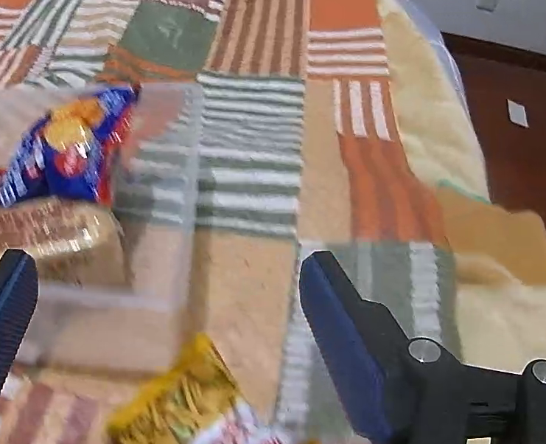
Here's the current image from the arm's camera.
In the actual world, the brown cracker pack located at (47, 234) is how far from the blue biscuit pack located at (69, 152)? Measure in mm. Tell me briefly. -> Roughly 44 mm.
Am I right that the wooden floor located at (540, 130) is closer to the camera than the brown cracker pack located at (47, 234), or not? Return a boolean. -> false
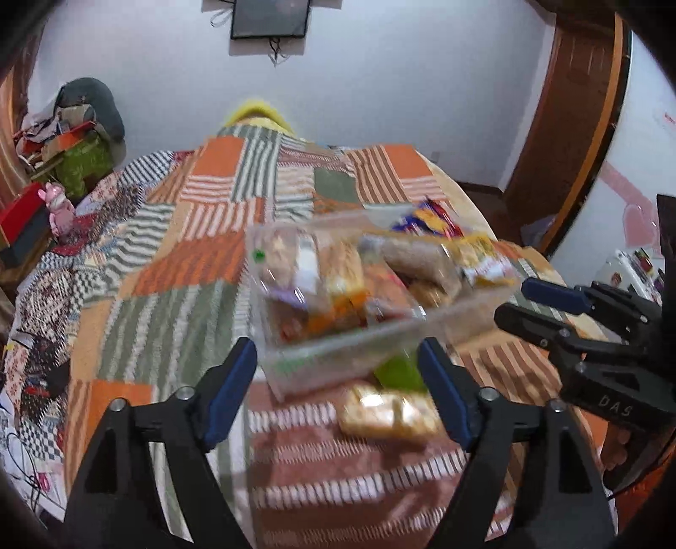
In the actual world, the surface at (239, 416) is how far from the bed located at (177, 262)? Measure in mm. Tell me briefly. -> Roughly 229 mm.
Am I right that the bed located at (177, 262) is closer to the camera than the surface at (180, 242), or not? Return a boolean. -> true
